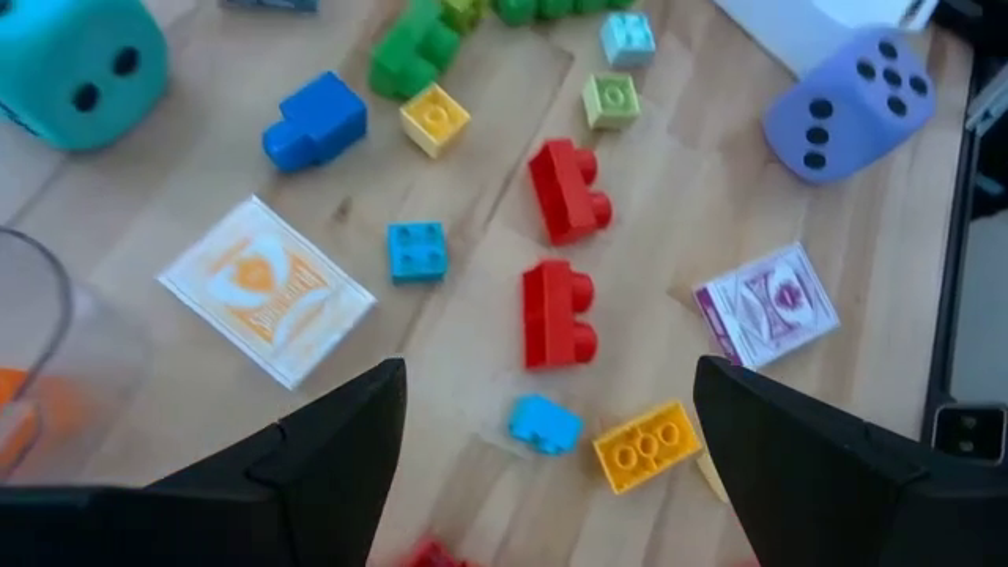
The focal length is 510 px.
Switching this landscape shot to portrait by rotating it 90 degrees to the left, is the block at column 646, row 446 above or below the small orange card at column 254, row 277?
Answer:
above
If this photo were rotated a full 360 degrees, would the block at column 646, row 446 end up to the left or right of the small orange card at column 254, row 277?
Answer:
right
